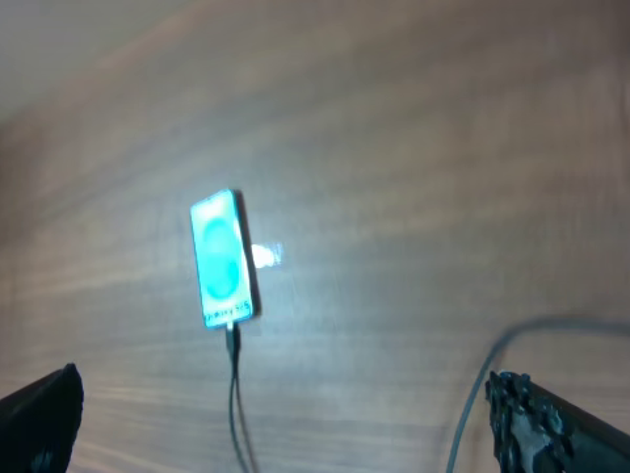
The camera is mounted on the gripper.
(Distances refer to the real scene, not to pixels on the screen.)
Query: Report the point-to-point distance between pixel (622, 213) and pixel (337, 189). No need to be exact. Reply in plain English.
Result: Roughly 9 inches.
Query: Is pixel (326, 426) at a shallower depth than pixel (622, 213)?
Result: No
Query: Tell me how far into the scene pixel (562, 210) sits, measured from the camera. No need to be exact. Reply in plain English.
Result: 13 inches.
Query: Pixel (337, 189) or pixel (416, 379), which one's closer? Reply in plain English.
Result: Pixel (416, 379) is in front.
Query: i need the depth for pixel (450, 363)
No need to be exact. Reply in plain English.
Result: About 13 inches.
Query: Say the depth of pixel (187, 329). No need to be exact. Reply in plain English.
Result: Depth: 19 inches.
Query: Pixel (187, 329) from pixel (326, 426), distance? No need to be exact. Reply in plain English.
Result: I'd say 8 inches.
